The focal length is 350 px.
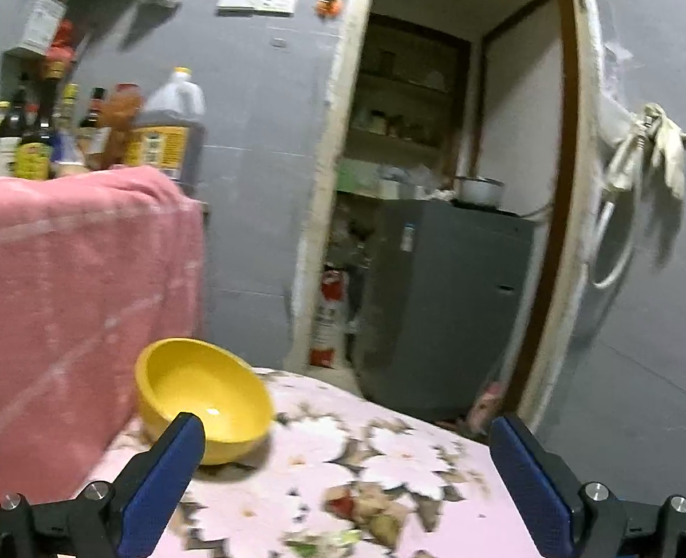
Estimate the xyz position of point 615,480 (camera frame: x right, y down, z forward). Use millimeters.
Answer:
(726, 503, 601)

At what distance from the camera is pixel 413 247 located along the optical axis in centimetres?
115.5

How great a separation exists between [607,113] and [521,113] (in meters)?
0.760

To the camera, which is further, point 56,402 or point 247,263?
point 247,263

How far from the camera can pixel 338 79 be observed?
67.2cm

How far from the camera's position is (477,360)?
125.4cm

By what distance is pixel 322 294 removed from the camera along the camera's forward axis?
1.659 meters

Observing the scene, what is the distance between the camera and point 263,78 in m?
0.642

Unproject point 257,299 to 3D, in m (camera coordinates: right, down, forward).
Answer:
(-0.180, 0.041, 0.725)

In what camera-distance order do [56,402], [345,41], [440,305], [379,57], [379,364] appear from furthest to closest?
1. [379,57]
2. [379,364]
3. [440,305]
4. [345,41]
5. [56,402]

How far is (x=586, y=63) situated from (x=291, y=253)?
1058mm

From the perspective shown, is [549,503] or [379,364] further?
[379,364]

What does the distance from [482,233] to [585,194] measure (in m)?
0.425

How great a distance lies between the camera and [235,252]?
0.700 metres

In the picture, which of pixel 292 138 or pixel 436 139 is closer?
pixel 292 138

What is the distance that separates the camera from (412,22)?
1.762 metres

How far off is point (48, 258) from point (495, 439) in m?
0.282

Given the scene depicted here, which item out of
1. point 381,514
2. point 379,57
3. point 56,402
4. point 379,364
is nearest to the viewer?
point 56,402

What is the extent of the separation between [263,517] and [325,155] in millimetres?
646

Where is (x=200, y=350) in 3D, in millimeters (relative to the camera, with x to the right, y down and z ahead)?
(-154, 74, 351)

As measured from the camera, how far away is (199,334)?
0.589 meters

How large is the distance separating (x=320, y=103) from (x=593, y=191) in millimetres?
740

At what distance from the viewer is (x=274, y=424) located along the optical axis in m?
0.361
